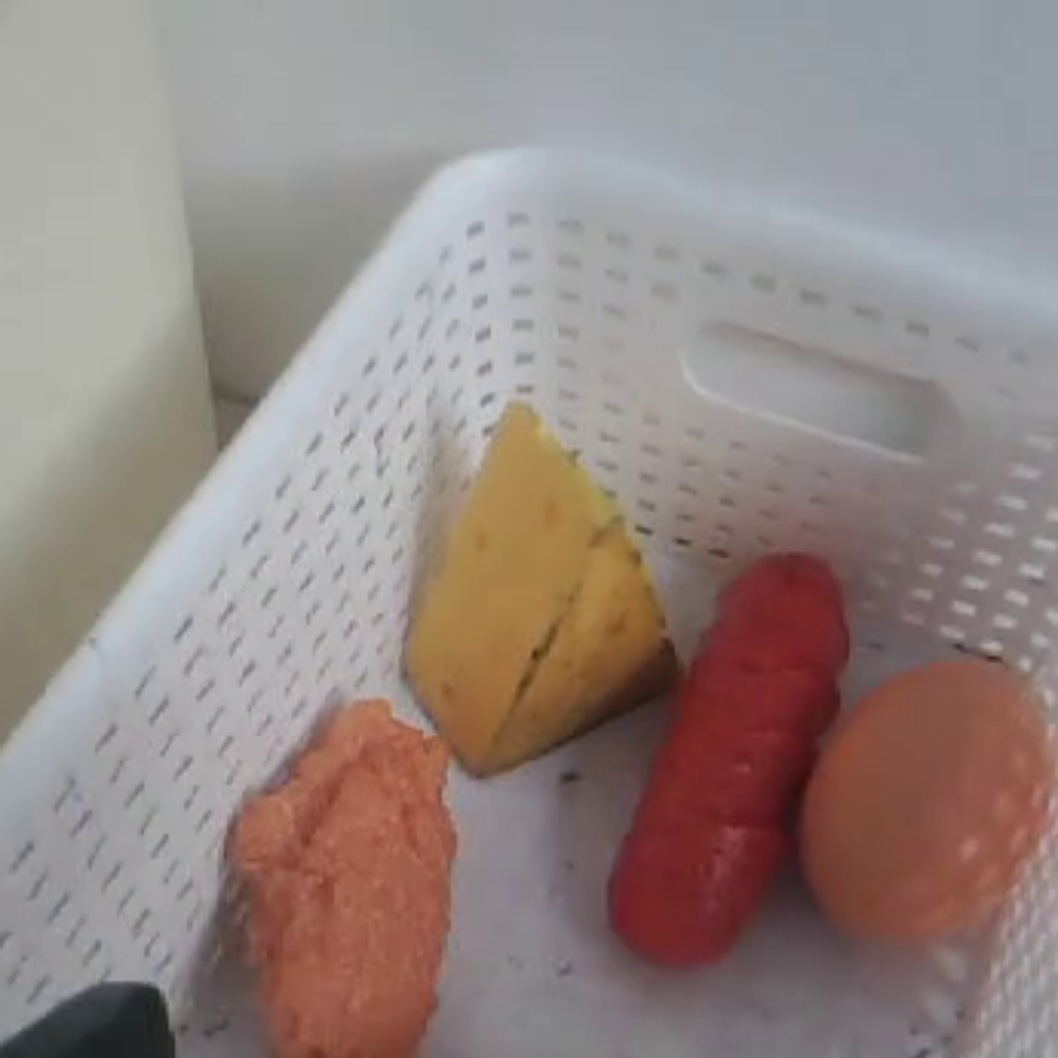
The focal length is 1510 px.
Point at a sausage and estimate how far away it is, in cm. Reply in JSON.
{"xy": [731, 755], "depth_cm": 26.8}
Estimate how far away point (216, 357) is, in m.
0.339
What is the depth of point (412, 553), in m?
0.292
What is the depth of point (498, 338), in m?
0.290
